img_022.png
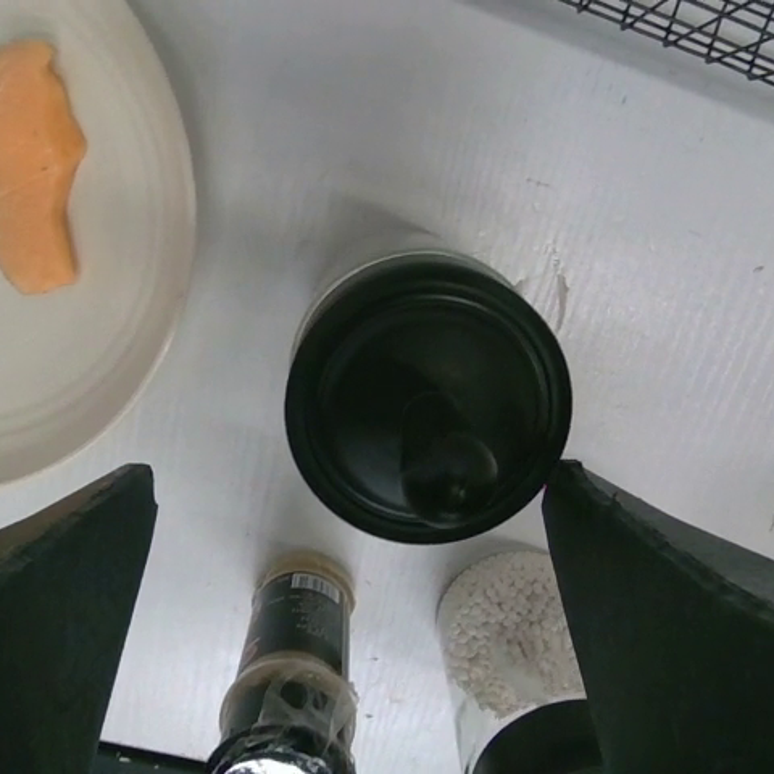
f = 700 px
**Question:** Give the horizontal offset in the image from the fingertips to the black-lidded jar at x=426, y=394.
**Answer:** 1.5 cm to the right

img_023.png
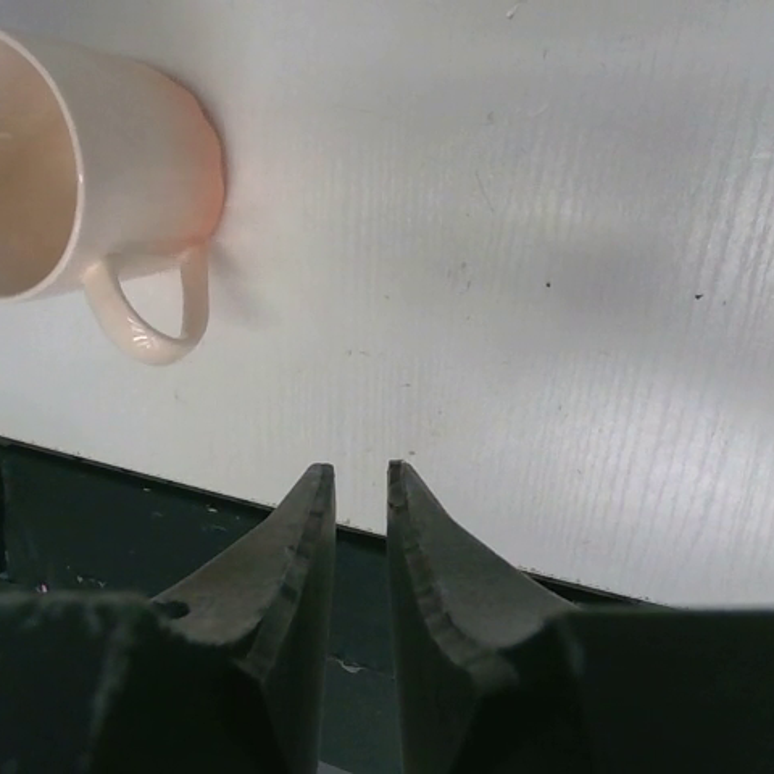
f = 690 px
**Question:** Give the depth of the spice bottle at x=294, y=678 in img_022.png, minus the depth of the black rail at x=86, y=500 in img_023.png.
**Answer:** -17.2 cm

